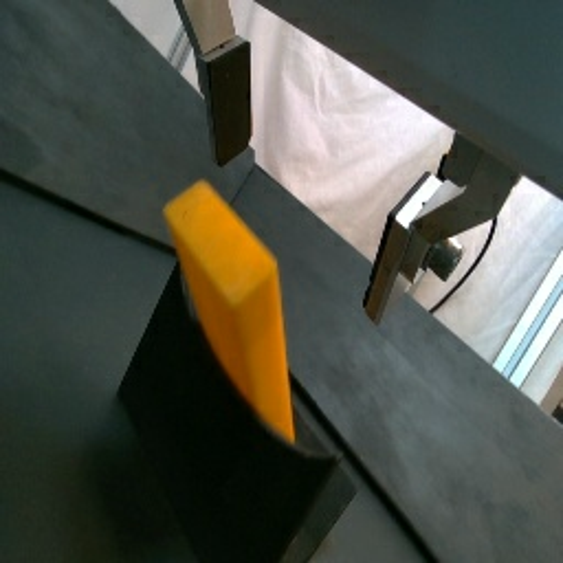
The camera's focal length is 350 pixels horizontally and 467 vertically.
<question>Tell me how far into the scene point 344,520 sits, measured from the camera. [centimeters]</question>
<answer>26.8 centimeters</answer>
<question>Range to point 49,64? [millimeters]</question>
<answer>340 millimeters</answer>
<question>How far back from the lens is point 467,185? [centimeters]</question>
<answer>9.2 centimeters</answer>
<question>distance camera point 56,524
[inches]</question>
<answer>5.2 inches</answer>
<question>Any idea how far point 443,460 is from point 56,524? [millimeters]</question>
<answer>343 millimeters</answer>
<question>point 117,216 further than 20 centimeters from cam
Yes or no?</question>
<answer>Yes</answer>
